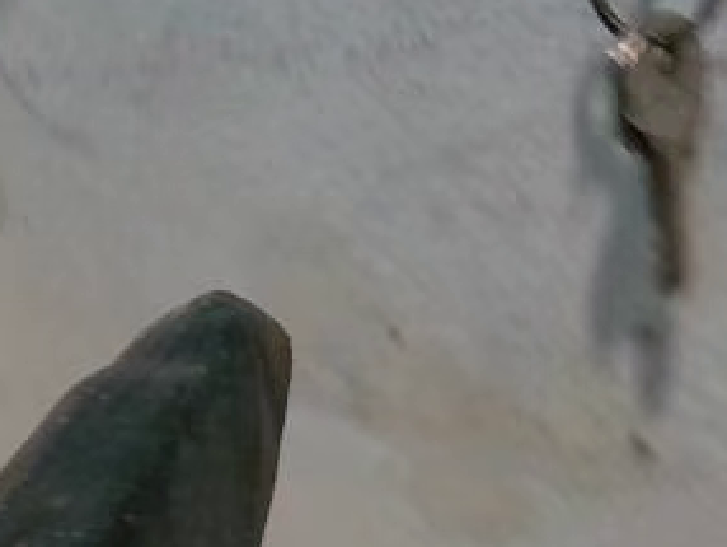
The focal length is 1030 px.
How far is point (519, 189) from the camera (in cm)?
21.4
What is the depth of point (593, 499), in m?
0.232
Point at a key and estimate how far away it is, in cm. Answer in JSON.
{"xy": [659, 62], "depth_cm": 18.4}
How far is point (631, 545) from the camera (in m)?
0.230
